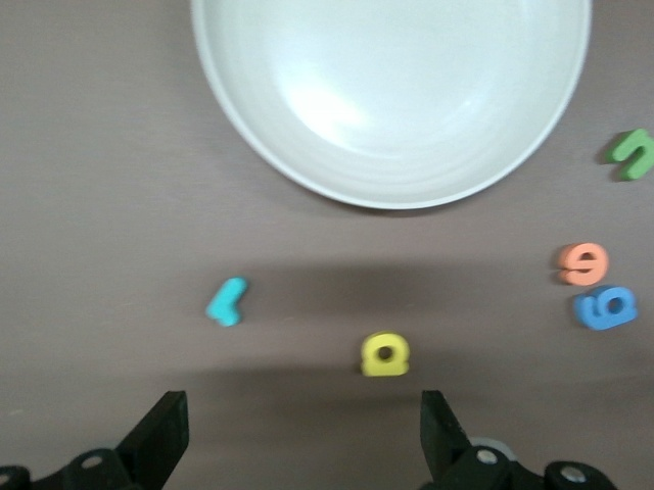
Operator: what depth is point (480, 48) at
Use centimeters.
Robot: approximately 22.1 centimeters
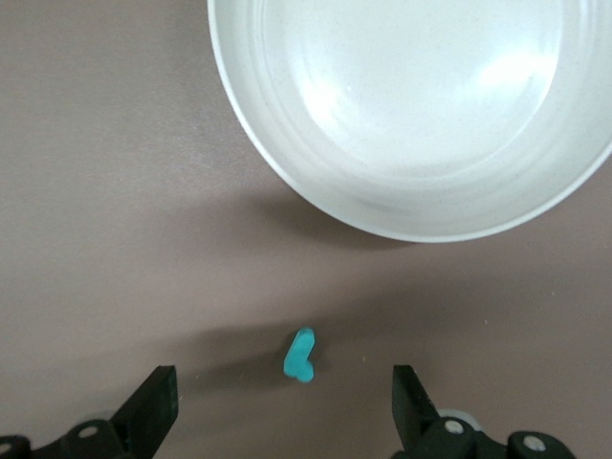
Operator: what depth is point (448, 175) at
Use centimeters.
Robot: approximately 18.8 centimeters
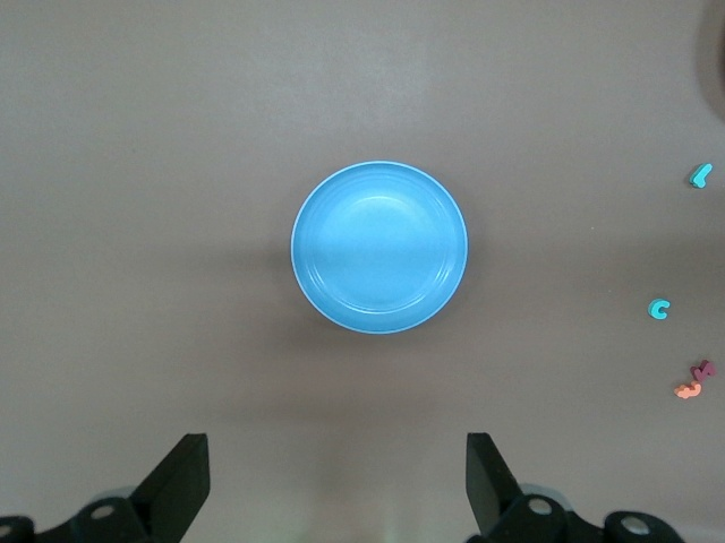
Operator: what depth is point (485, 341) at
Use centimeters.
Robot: approximately 55.2 centimeters
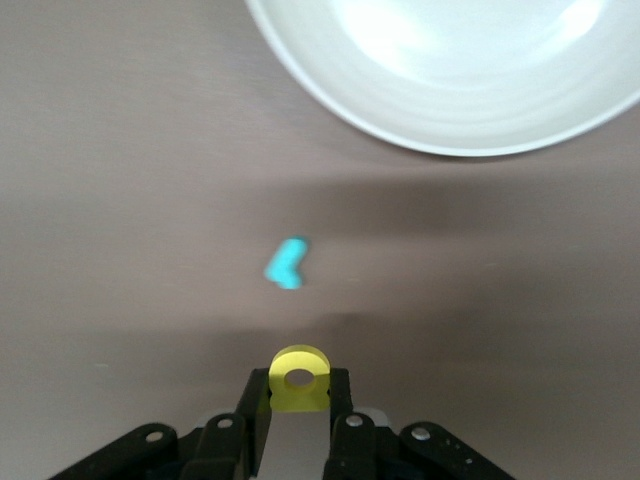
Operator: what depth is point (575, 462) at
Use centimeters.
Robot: approximately 22.5 centimeters
